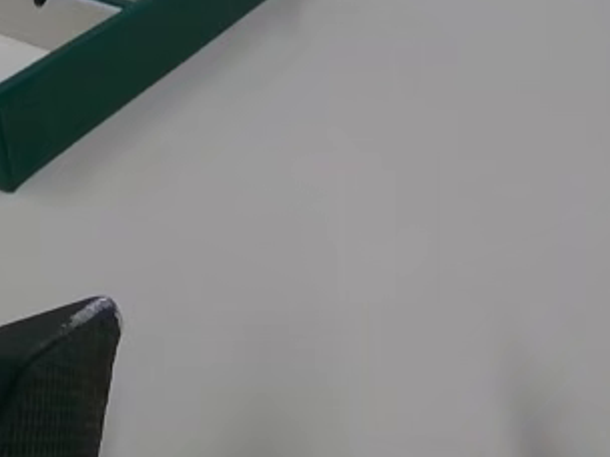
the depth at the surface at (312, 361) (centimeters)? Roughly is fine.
14

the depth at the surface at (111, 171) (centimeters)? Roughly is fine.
19

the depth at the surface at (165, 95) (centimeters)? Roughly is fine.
21

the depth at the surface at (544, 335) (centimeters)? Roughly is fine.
15

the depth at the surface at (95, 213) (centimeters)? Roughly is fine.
17

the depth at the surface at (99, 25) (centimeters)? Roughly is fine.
19

